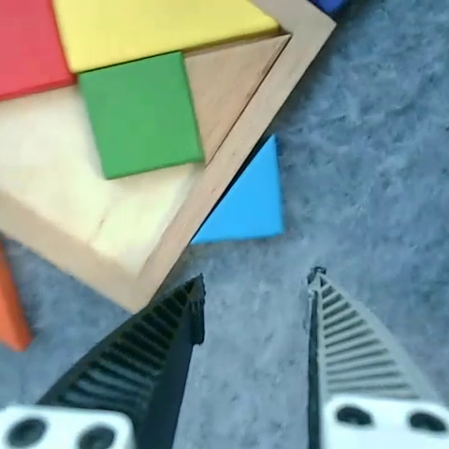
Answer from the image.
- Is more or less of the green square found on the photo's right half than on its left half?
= less
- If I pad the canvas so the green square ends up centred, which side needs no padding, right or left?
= right
